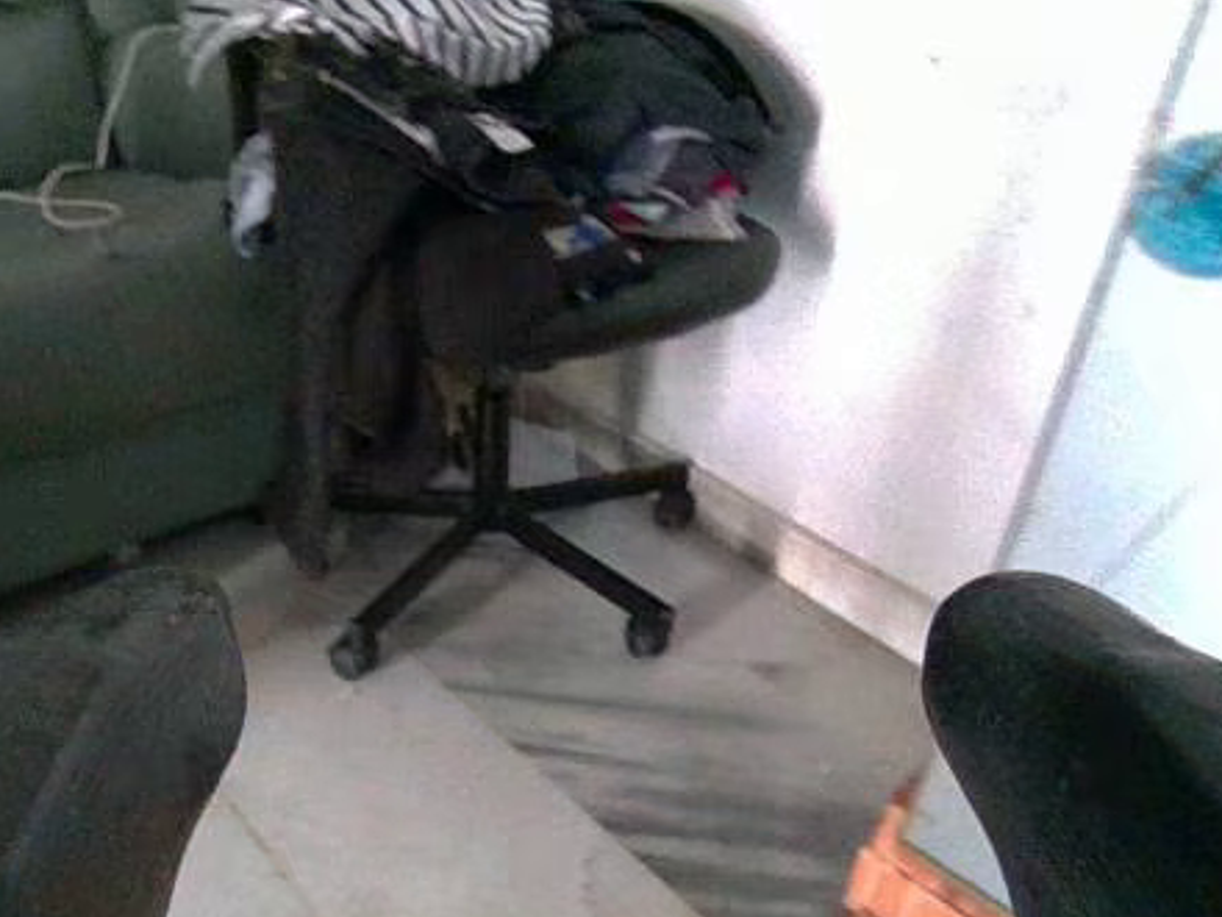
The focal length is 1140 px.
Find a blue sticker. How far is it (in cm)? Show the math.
Pixel: (1220, 201)
Opposite edges: (1220, 134), (1220, 276)
Size in pixels = 276 − 134 = 142 px
Actual size ≈ 6.6 cm
Depth = focal length × actual size / size in pixels = 1140 × 6.6 / 142 = 53.0 cm
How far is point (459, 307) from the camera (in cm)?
97.8
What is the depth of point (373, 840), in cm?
107.0
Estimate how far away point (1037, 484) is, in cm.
65.7
